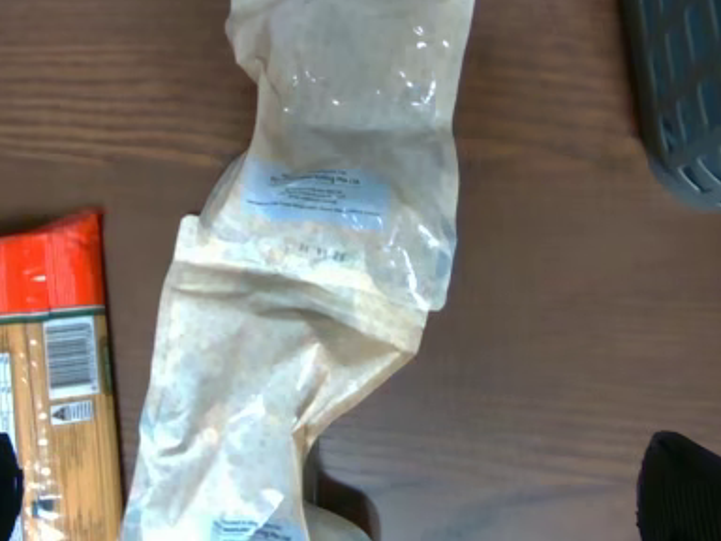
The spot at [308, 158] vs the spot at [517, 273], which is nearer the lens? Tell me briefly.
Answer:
Looks like the spot at [308, 158].
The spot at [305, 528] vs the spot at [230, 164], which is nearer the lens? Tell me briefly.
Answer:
Looks like the spot at [305, 528].
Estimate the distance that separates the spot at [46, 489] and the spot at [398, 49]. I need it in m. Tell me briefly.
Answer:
roughly 0.305 meters
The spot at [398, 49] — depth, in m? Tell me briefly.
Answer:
Depth: 0.330 meters.
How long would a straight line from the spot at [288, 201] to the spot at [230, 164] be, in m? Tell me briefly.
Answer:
It's about 0.078 meters.
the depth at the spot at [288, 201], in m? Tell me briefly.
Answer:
0.312 meters or so.
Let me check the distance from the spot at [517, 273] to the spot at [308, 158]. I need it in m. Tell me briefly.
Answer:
Approximately 0.142 meters.
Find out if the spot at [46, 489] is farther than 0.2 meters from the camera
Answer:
yes
